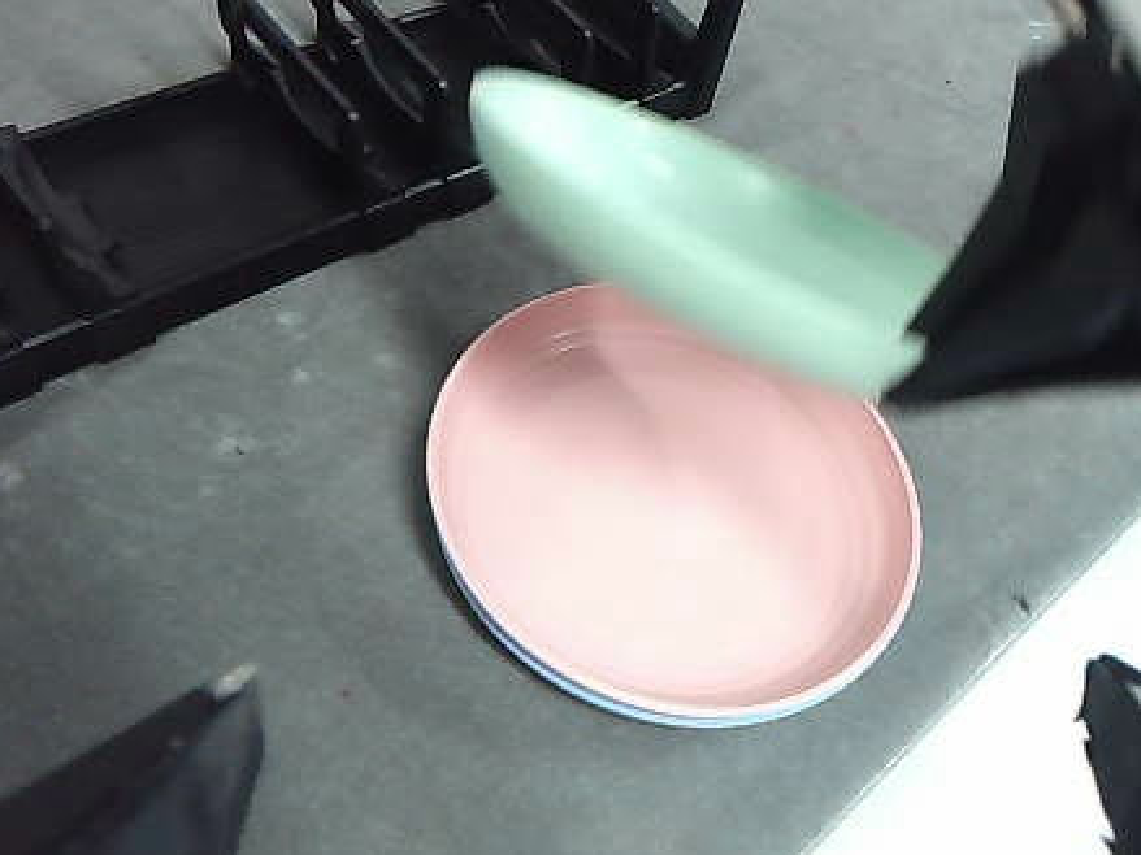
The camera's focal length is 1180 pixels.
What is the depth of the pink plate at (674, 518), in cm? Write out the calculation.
Physical span ≈ 19.6 cm
Opposite edges: (432, 416), (897, 625)
Apparent span = √((897 - 432)² + (625 - 416)²) = 510 px
Depth = focal length × physical span / apparent span = 1180 × 19.6 / 510 = 45.3 cm
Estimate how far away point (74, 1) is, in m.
0.59
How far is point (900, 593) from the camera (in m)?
0.47
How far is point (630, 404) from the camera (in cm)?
50.8
